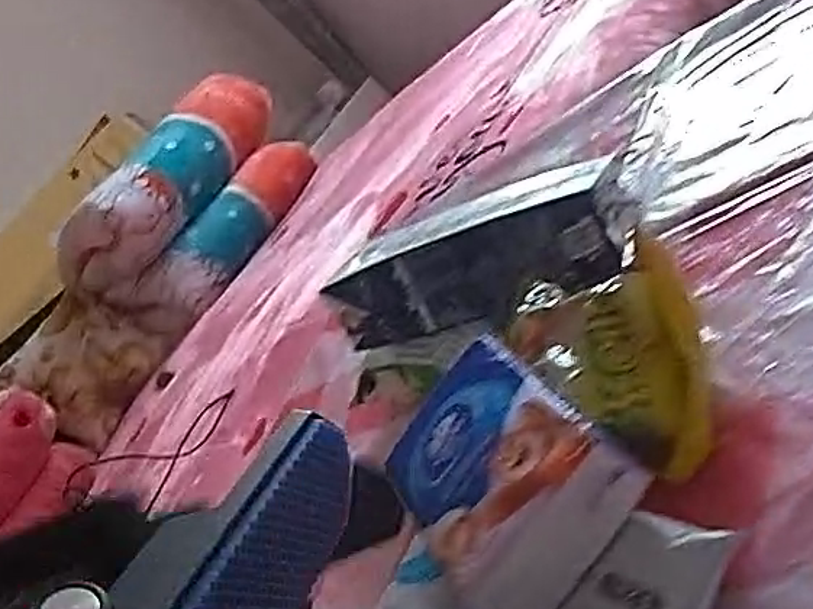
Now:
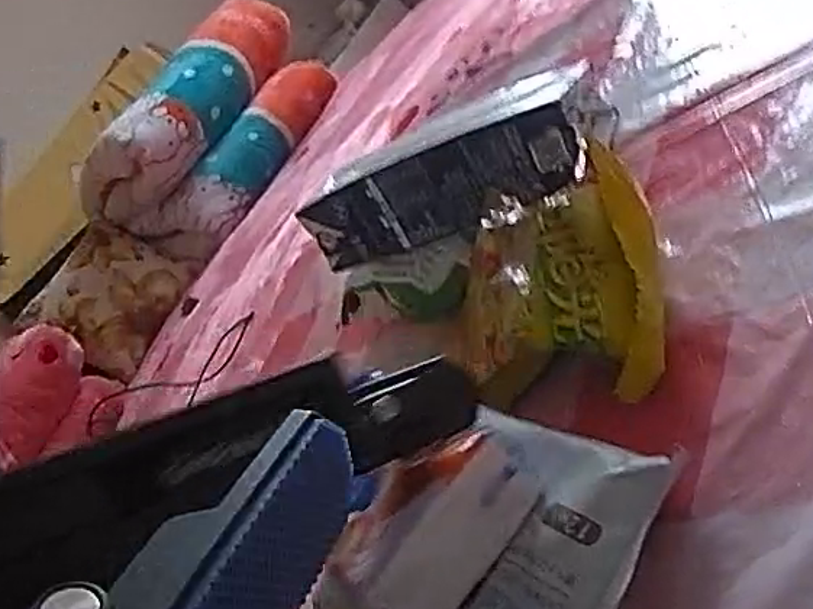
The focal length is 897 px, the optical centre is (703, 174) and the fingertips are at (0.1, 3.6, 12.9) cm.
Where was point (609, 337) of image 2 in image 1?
[659, 419]
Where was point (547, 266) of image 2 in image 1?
[595, 351]
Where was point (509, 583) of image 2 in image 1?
out of view
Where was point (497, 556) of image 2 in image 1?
out of view
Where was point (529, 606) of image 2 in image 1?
out of view
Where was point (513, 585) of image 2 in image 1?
out of view
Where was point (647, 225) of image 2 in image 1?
[690, 312]
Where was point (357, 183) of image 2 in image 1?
[383, 264]
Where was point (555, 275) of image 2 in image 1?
[603, 360]
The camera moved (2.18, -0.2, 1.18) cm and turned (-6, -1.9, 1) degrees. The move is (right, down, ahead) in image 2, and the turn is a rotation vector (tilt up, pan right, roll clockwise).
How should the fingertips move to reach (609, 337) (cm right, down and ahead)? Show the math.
Match in image 1: (659, 419)
Lens distortion: small
With the camera's turn undone = (659, 419) rotated by (6, 1.9, -1) degrees = (693, 321)
Parallax in x = 693 - 609 = 84 px
Pixels from centre = 693 - 703 = -10 px
Depth = (focal length * move right - pixels from centre * move ahead) / parallax = (897 * 2.18 - (-10) * 1.18) / 84 = (1955.46 - (-11.8)) / 84 = 1967.26 / 84 = 23.4 cm
Right of the camera = (x - centre x) * depth / focal length = (609 - 703) * 23.4 / 897 = -2.5 cm
Down from the camera = (y - centre y) * depth / focal length = (337 - 174) * 23.4 / 897 = 4.3 cm
From the fingertips = (right, down, depth) - fingertips = (-2.5, 4.3, 23.4) - (0.1, 3.6, 12.9) = (-2.6, 0.7, 10.5) cm
Between the fingers? no
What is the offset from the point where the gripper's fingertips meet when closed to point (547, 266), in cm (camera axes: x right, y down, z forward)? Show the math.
Match in image 1: (595, 351)
Lens distortion: small
With the camera's turn undone = (595, 351) rotated by (6, 1.9, -1) degrees = (629, 256)
Parallax in x = 629 - 547 = 82 px
Pixels from centre = 629 - 703 = -74 px
Depth = (focal length * move right - pixels from centre * move ahead) / parallax = (897 * 2.18 - (-74) * 1.18) / 82 = (1955.46 - (-87.32)) / 82 = 2042.78 / 82 = 24.9 cm
Right of the camera = (x - centre x) * depth / focal length = (547 - 703) * 24.9 / 897 = -4.3 cm
Down from the camera = (y - centre y) * depth / focal length = (266 - 174) * 24.9 / 897 = 2.6 cm
From the fingertips = (right, down, depth) - fingertips = (-4.3, 2.6, 24.9) - (0.1, 3.6, 12.9) = (-4.4, -1.0, 12.0) cm
Between the fingers? no
